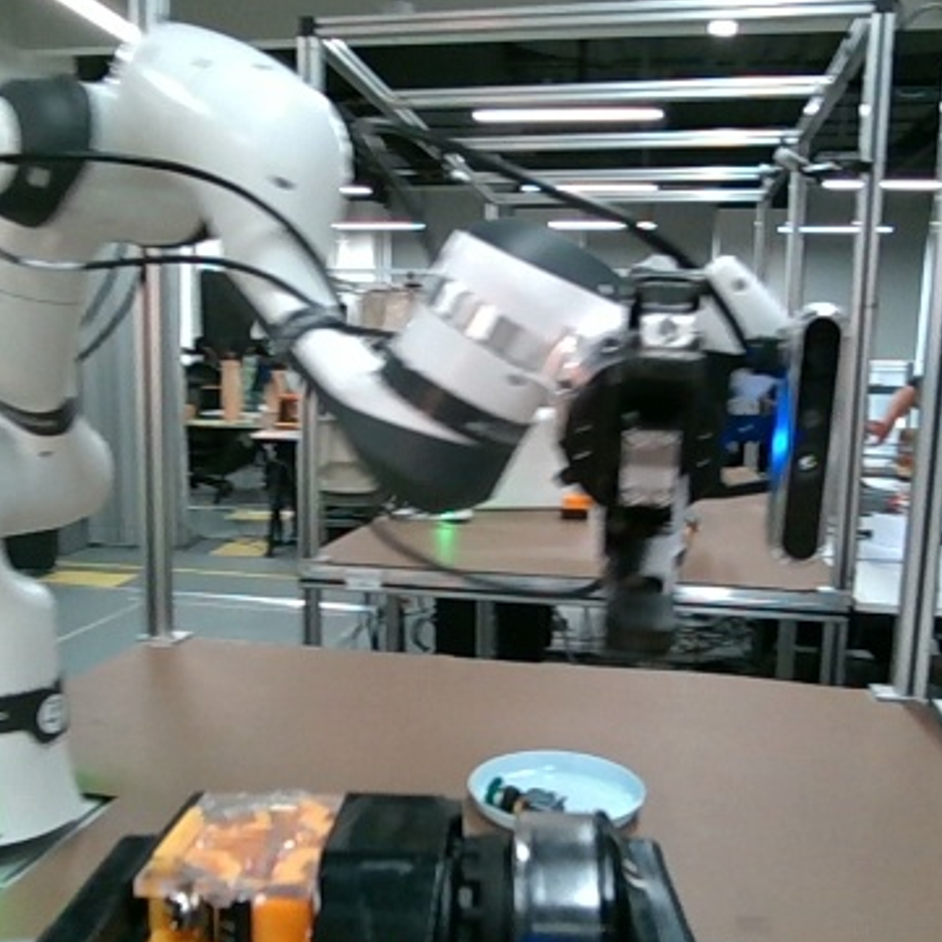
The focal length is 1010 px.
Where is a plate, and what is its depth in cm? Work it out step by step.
Pixel: (591, 781)
Edge pixels: (468, 789), (643, 789)
Apparent size = 643 − 468 = 175 px
Physical size ≈ 18.6 cm
Depth = focal length × physical size / apparent size = 1010 × 18.6 / 175 = 107.3 cm
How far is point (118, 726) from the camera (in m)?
1.262
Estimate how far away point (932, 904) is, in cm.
88.3
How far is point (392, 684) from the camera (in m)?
1.452
